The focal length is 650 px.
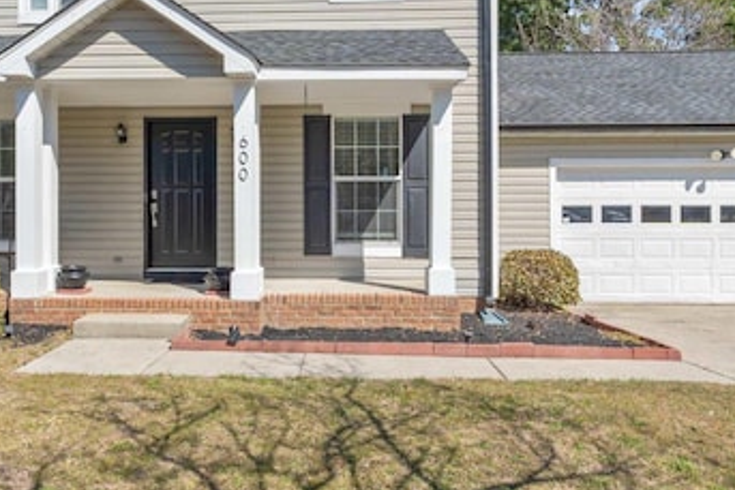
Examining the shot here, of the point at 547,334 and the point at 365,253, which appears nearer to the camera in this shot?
the point at 547,334

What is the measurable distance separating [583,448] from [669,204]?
7434 mm

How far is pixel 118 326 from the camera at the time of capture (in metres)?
7.02

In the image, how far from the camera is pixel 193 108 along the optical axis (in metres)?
9.05

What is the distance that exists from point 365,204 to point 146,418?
5.49m

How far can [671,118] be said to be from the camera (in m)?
10.5

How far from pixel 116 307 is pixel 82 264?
2204 mm

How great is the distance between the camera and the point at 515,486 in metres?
3.85

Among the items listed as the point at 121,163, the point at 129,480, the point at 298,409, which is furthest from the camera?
the point at 121,163

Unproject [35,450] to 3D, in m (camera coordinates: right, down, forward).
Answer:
(-2.07, 1.27, 3.96)

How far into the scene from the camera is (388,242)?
9.56 m

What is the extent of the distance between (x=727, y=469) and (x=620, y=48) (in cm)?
2020

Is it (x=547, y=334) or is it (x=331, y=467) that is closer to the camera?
(x=331, y=467)

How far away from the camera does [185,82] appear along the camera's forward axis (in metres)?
7.43

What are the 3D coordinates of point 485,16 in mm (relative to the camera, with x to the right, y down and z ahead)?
(1654, -3283, 9178)

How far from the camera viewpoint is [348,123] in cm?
940

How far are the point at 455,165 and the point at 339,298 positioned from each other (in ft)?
8.95

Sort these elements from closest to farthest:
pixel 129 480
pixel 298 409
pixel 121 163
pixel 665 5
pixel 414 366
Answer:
1. pixel 129 480
2. pixel 298 409
3. pixel 414 366
4. pixel 121 163
5. pixel 665 5

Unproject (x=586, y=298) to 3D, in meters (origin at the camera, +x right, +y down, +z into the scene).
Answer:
(3.42, 0.81, 10.76)

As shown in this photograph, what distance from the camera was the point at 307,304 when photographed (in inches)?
314

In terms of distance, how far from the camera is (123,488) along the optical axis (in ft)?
11.6

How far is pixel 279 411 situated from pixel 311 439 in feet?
1.85

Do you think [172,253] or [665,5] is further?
[665,5]
